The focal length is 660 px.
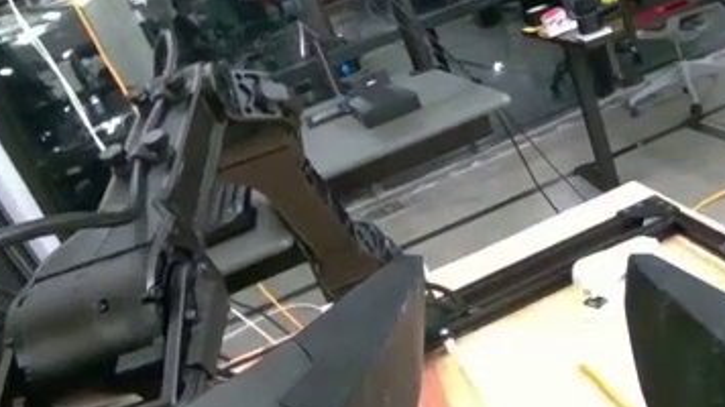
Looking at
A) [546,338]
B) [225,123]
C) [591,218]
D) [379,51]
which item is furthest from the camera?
[379,51]

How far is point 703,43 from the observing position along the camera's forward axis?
3755 millimetres

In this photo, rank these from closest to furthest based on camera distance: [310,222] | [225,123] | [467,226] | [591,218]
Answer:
[225,123]
[310,222]
[591,218]
[467,226]

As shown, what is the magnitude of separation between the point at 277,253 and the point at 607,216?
21.10 inches

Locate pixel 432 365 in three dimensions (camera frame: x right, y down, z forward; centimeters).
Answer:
(8.0, 17.9, 73.7)

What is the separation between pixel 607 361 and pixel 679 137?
9.846 feet

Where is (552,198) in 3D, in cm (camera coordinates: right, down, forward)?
(92.1, -2.3, 308.6)

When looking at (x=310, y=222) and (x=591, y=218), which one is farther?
(x=591, y=218)

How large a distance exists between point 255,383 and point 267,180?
0.48 meters

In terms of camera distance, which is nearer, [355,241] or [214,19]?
[355,241]

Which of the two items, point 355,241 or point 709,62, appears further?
point 709,62

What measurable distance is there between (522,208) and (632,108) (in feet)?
3.65

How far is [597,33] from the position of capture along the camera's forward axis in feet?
7.89

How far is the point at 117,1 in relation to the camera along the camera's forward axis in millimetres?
3560

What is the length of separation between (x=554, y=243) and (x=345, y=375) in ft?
2.75

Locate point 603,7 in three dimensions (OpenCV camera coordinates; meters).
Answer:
(0.981, -0.802, 2.533)

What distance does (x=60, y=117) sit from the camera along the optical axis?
3681 mm

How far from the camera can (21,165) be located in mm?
3510

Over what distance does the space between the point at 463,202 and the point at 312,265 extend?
2.80 meters

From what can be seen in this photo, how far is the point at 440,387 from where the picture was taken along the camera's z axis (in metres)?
0.70

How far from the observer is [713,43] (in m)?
3.76

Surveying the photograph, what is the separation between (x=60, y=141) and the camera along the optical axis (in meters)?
3.71

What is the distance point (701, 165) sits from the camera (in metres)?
2.81
